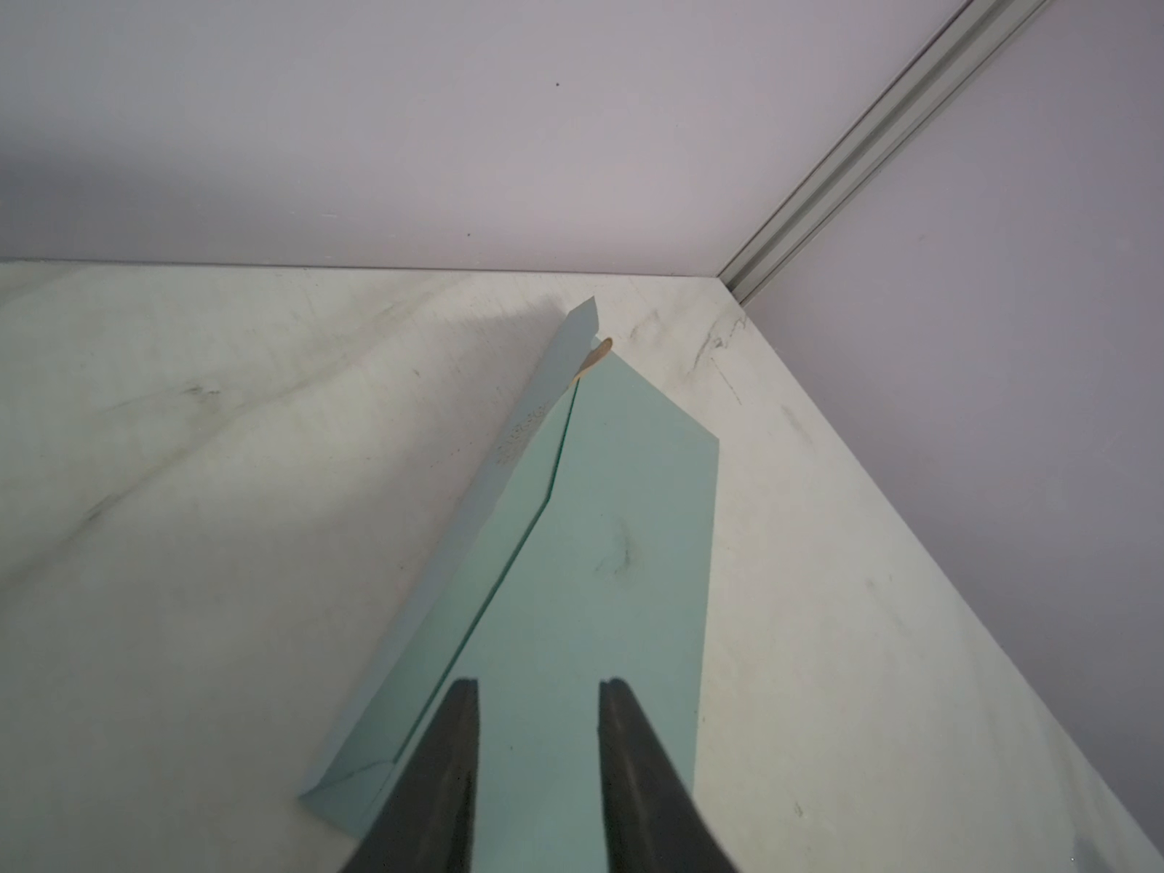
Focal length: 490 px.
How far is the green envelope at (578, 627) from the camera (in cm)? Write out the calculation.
Physical size ~ 11.0 cm
Edge pixels: (438, 548), (698, 695)
Size in pixels = sqrt((698 - 438)**2 + (695 - 548)**2) = 299 px
Depth = focal length * physical size / size in pixels = 490 * 11.0 / 299 = 18.0 cm
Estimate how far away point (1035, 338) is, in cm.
34.5
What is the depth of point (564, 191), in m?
0.275
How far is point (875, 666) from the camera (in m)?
0.252
